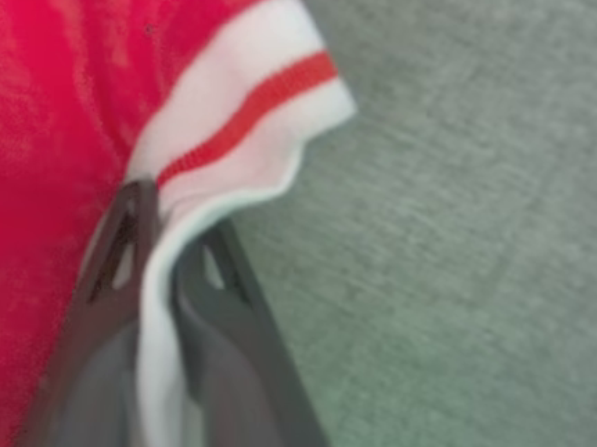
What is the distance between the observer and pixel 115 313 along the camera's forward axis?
0.240ft

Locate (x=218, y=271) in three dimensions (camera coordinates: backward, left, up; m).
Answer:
(-0.082, 0.010, -0.006)

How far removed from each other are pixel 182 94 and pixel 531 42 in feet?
0.154

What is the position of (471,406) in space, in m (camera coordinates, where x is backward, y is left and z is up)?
(-0.110, -0.025, -0.027)

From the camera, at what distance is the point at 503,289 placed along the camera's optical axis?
105 millimetres

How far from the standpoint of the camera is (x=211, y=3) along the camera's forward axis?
0.083 metres

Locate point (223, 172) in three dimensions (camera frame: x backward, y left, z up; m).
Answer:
(-0.086, 0.010, 0.007)

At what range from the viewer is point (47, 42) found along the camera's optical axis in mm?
80

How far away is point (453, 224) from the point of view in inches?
3.95

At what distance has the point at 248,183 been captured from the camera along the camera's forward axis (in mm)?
86

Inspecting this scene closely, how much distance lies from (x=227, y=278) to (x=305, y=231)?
18mm

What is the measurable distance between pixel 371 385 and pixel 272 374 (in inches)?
1.51

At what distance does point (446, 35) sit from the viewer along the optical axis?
9.2cm

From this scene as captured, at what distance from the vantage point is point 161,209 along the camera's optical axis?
0.281ft

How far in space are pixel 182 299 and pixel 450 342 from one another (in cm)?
4.6

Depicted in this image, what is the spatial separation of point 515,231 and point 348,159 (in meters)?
0.027

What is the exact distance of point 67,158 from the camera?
86 mm
